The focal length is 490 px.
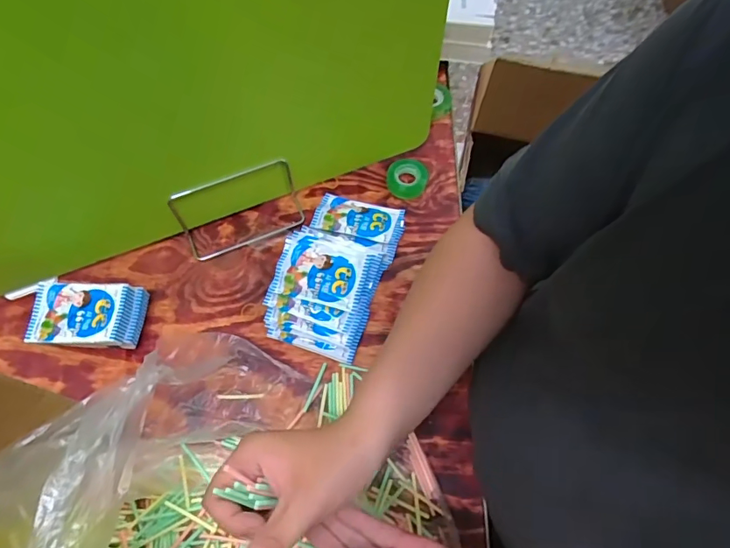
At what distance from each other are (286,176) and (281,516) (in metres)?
0.411

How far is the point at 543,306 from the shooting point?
1.226 feet

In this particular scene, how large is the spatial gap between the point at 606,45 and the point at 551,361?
1603mm

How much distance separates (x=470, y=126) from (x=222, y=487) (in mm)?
610

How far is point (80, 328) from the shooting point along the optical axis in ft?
1.729

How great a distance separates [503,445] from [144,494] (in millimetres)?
347

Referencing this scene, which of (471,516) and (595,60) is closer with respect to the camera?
(471,516)

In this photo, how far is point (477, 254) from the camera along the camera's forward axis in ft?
1.349

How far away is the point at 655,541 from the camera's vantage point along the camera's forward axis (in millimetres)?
282

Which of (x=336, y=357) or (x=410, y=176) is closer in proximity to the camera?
(x=336, y=357)

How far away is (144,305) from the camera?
0.561 meters

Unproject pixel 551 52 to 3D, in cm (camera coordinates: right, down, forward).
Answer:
(58.8, -70.1, 159.7)

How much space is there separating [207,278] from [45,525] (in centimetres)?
32.9

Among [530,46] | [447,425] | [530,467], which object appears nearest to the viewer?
[530,467]

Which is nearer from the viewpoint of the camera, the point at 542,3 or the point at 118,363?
the point at 118,363

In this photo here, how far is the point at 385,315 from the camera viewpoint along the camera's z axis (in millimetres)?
579

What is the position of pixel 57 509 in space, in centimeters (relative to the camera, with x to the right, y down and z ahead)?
(-20.7, 15.8, 32.0)

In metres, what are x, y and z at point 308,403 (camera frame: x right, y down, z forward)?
(-0.062, 0.141, 0.532)

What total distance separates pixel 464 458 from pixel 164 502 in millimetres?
308

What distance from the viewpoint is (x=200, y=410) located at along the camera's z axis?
1.672 feet

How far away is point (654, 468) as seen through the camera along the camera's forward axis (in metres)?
0.289

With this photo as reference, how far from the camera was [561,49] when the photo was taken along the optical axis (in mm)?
1592

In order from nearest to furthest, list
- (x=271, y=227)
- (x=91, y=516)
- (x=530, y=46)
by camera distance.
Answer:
(x=91, y=516), (x=271, y=227), (x=530, y=46)
